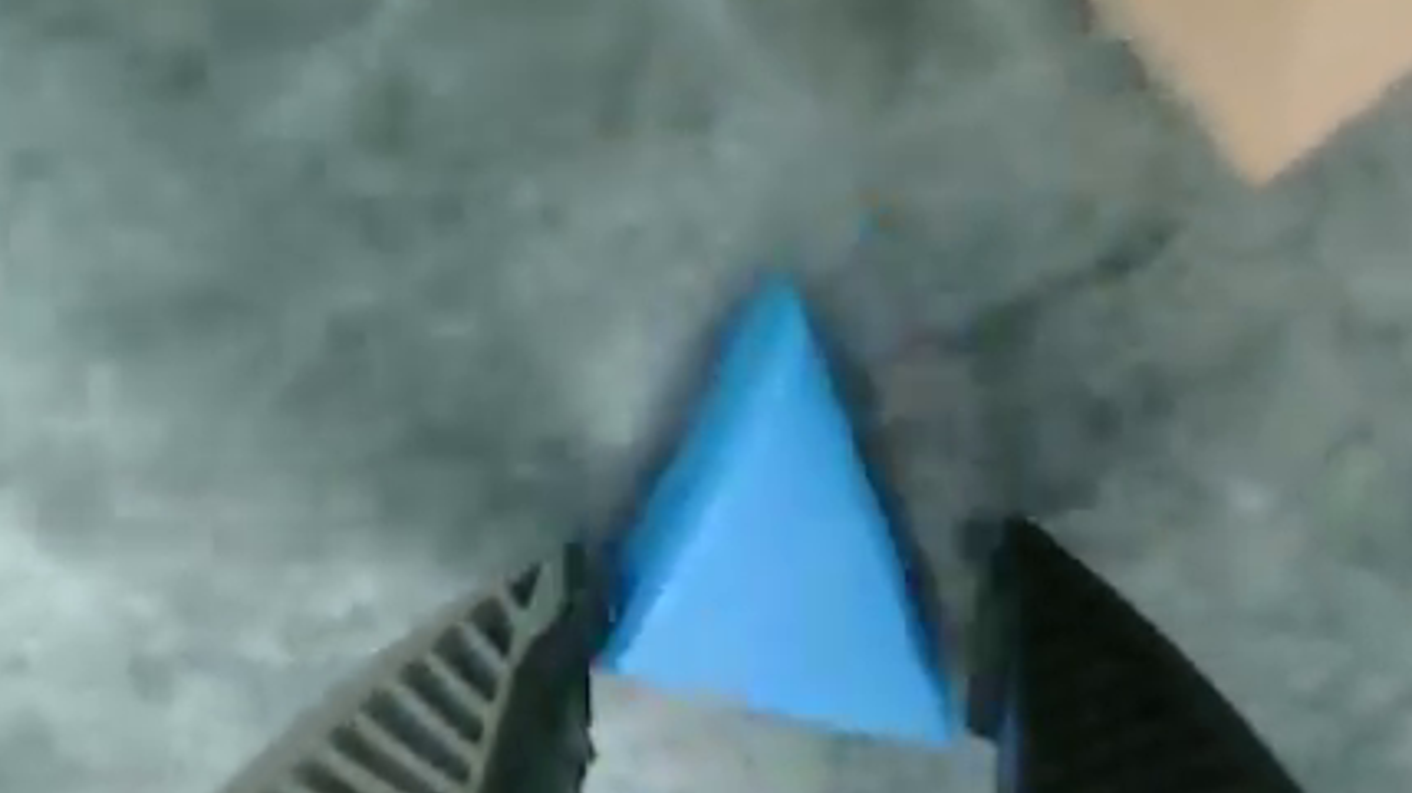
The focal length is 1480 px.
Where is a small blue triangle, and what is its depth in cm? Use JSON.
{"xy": [775, 544], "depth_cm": 11.0}
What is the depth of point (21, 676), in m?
0.119
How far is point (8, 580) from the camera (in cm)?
11.3
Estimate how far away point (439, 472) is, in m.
0.112
